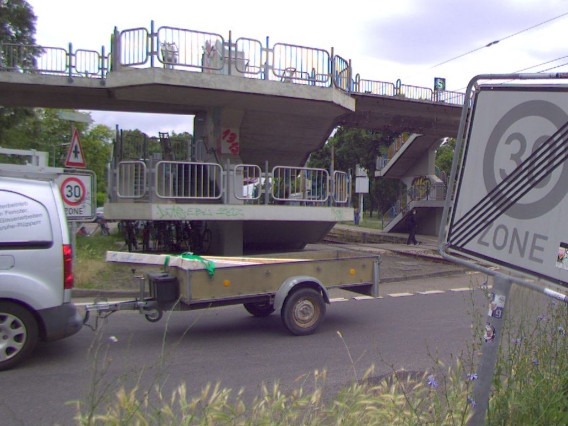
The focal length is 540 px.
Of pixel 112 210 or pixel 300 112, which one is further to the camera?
pixel 300 112

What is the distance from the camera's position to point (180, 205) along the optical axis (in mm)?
12679

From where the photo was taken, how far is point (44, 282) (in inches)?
217

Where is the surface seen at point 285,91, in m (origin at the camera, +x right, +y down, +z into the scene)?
(0.08, -2.80, 13.26)

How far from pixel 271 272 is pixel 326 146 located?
167 ft

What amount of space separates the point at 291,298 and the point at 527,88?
4.80 meters

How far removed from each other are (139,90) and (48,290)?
8996mm

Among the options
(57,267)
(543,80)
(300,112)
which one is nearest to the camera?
(543,80)

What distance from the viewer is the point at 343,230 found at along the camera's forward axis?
35.3 m

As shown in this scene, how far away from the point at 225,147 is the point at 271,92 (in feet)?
9.92

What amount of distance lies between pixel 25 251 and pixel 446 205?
4.25 metres

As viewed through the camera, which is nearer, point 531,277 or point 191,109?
point 531,277

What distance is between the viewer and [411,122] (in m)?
25.2

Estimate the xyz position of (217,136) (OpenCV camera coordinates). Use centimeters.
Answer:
(-177, -205, 1567)

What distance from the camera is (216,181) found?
51.1 feet

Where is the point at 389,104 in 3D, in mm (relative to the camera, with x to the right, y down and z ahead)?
(4673, -4602, 23520)

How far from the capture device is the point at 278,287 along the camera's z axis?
673cm

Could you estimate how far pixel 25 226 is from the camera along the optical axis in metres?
5.52

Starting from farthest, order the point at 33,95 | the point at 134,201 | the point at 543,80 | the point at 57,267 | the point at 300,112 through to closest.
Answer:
the point at 33,95 → the point at 300,112 → the point at 134,201 → the point at 57,267 → the point at 543,80

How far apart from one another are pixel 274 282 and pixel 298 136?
1069cm

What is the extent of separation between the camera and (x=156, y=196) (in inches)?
580

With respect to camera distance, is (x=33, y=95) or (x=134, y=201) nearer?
(x=134, y=201)

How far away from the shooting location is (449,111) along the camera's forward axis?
24444mm
